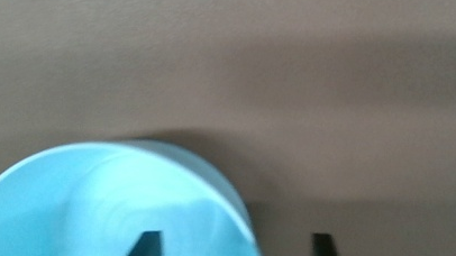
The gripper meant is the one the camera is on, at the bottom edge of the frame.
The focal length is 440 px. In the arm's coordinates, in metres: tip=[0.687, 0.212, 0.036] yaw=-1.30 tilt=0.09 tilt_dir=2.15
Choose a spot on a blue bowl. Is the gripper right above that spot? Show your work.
Blue bowl: at (61, 218)
Where the gripper would land: (249, 219)
Error right in the picture ~ -0.082 m
Error up in the picture ~ 0.003 m
Picture right, in the arm's axes = (cos(yaw), sin(yaw)) = (cos(-1.30), sin(-1.30)) = (0.267, -0.964)
Picture up, in the arm's axes = (-sin(yaw), cos(yaw)) = (0.964, 0.267)
Move = error right * picture right + error up * picture up = -0.082 * (0.267, -0.964) + 0.003 * (0.964, 0.267) = (-0.019, 0.080) m
New position = tip + move = (0.687, 0.212) + (-0.019, 0.080) = (0.668, 0.292) m
Length of the move = sqrt((-0.019)**2 + 0.080**2) = 0.082 m
Lined up (within 0.02 m)? 0.082 >= 0.02, so no
